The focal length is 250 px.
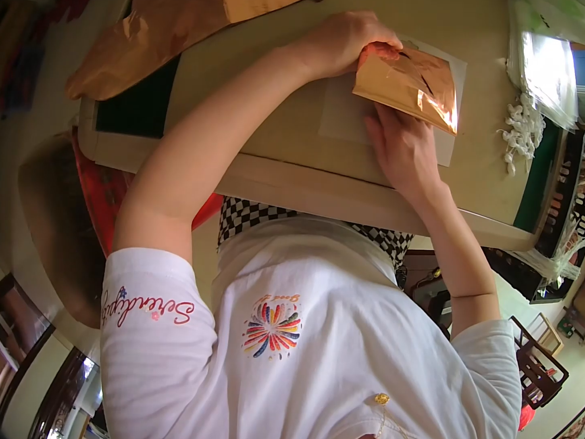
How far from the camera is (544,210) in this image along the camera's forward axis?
0.328 m

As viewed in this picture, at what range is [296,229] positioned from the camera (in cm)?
41.3

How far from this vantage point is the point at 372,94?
212 millimetres

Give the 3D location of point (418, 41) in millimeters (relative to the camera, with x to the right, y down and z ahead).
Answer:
(163, -240, 238)

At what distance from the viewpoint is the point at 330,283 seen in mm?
289

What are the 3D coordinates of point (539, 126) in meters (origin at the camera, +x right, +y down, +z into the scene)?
(0.444, -0.169, 0.254)

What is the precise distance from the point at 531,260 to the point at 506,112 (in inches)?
14.59

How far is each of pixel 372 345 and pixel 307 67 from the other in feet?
0.923

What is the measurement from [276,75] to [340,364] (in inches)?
10.68

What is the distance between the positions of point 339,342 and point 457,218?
8.16 inches

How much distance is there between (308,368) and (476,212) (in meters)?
0.352

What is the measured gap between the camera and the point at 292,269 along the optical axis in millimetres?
288

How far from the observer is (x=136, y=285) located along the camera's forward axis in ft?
0.490

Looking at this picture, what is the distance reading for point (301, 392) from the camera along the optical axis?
163 mm

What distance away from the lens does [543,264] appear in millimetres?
339

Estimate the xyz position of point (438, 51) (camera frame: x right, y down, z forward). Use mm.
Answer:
(196, -233, 239)

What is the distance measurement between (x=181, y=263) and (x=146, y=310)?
5.2 centimetres

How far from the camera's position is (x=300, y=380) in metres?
0.175
